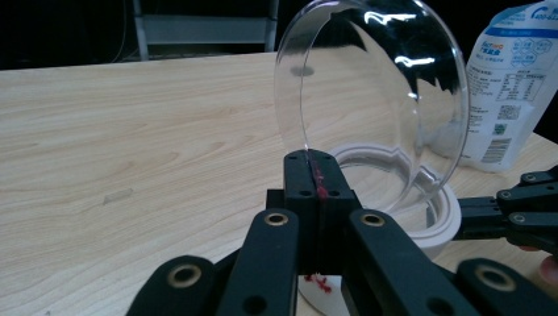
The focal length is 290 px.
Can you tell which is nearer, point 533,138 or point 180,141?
point 180,141

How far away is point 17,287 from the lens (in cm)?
17.6

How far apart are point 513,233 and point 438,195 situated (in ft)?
0.191

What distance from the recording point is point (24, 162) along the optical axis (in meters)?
0.253

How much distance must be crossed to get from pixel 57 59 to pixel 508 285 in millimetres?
1688

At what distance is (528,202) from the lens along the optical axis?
0.175 m

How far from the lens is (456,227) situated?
13.9 cm

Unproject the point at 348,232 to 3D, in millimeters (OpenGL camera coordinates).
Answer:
(18, -19, -74)

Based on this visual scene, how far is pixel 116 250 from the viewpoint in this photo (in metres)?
0.203

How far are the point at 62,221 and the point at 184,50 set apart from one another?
1.569 meters

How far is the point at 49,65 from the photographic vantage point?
1.298m

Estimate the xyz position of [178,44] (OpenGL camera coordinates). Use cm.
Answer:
(-55.2, 62.5, -155.6)

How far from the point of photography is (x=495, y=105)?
301 millimetres

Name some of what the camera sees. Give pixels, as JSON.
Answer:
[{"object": "clear lid", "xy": [371, 107]}]

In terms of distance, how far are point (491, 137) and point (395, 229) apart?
0.329m

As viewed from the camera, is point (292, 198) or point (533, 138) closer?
point (292, 198)

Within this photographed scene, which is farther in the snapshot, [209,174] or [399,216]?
[209,174]

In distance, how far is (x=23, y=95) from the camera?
329mm
